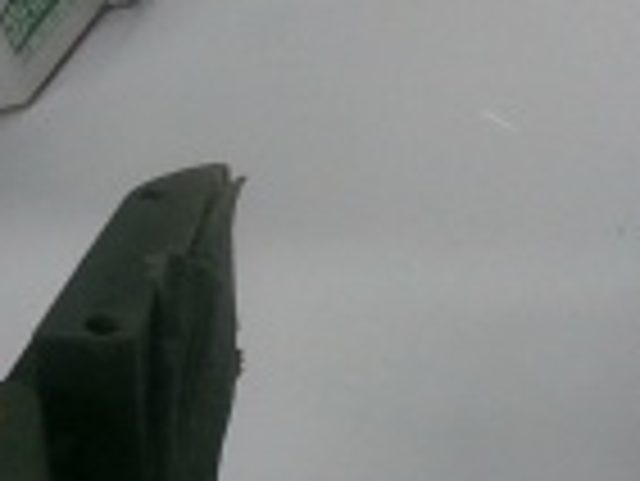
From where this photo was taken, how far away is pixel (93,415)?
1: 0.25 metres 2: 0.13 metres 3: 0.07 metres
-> 3
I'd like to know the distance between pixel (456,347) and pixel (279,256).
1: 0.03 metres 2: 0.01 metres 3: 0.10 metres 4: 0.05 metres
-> 4
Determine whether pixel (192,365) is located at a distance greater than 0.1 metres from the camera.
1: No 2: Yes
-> 1
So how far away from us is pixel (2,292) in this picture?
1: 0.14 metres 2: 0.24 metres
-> 2
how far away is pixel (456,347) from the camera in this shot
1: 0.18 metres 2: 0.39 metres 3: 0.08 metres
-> 1
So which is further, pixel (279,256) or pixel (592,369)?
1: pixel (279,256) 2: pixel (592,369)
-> 1
